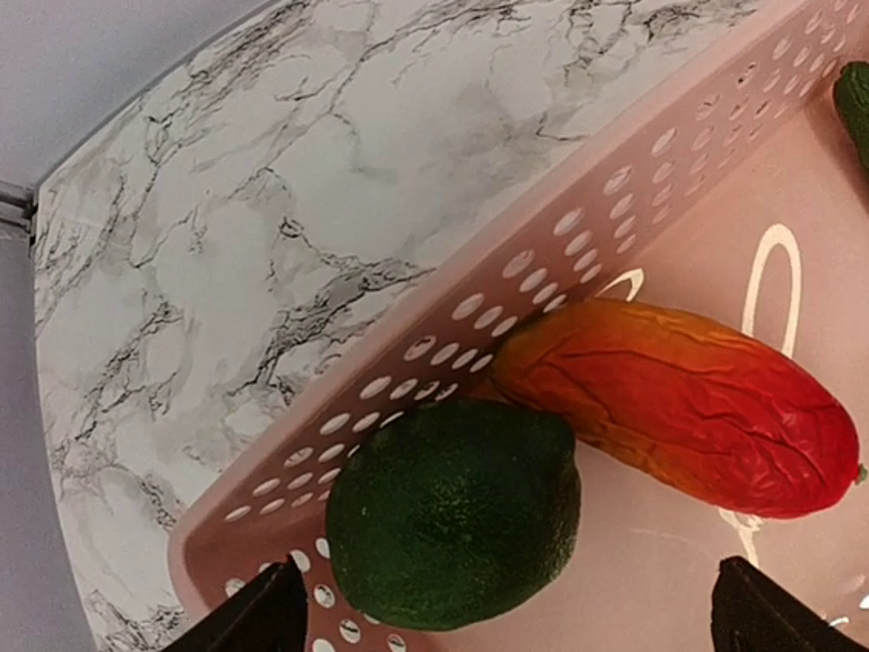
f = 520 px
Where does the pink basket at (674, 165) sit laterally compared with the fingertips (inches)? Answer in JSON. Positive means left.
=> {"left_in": -1.7}
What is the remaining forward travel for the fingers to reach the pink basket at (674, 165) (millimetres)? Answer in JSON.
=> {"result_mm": 71}
